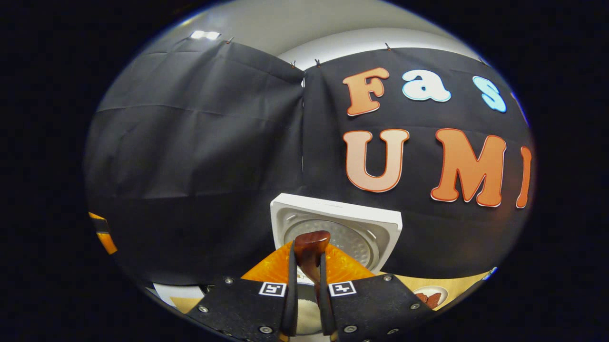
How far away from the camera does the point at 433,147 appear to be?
428mm

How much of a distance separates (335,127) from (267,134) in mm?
406

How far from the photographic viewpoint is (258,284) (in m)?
0.063

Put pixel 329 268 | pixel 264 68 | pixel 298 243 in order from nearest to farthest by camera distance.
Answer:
pixel 329 268, pixel 298 243, pixel 264 68

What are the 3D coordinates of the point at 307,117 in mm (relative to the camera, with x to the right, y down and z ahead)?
(10, -389, 868)

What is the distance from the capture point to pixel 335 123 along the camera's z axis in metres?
0.743

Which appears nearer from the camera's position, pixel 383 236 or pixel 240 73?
pixel 383 236

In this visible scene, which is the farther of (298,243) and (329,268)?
(298,243)

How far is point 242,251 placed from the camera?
29.85 inches

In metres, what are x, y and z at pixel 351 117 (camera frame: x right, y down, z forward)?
(0.224, -0.315, 0.677)

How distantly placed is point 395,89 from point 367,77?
0.588ft

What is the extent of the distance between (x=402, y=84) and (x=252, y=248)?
132.3 cm

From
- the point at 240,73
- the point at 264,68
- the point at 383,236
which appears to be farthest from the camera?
the point at 264,68

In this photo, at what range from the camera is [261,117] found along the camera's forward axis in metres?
0.822

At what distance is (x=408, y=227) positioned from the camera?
0.491 metres

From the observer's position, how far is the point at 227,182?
0.748 metres

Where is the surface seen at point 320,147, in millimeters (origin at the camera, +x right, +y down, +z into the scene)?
(80, -162, 800)

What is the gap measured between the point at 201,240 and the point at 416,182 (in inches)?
39.94

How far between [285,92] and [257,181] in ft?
2.266

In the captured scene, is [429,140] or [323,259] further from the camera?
[429,140]

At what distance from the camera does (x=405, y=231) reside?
498 mm

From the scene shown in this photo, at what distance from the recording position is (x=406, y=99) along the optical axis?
0.483 m

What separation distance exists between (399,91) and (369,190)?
54.1 centimetres
